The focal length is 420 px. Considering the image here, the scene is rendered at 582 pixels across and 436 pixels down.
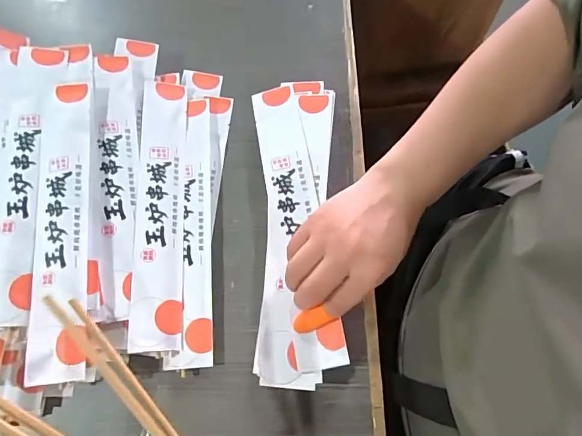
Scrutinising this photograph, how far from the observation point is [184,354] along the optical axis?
37.4cm

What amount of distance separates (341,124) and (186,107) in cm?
16.7

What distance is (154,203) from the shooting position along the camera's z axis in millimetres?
410

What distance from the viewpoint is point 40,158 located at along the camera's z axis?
394 millimetres

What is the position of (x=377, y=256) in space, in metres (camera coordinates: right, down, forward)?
(0.063, 0.028, 0.308)

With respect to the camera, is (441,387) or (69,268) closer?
(441,387)

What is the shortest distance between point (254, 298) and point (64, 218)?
0.604 ft

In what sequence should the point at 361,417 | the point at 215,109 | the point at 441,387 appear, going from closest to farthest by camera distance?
the point at 441,387, the point at 361,417, the point at 215,109

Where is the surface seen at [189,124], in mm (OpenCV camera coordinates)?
(-108, -99, 450)

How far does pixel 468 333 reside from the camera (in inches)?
11.78

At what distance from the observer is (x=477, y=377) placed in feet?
0.926

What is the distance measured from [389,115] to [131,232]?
56.3cm

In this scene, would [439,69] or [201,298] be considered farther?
[439,69]

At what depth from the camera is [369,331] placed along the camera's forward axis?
1.252ft

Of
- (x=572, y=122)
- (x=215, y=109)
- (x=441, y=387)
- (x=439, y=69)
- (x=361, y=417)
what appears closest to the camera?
(x=572, y=122)

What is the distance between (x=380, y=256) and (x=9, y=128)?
1.197ft

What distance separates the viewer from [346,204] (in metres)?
0.339

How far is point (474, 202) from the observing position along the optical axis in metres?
0.397

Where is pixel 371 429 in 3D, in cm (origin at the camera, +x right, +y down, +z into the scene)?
(6.7, 17.6, 35.3)

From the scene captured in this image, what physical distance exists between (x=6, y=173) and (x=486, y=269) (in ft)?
1.375

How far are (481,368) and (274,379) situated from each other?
15.7cm

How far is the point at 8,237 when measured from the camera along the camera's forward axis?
1.205 ft

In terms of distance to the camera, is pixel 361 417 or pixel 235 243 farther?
pixel 235 243
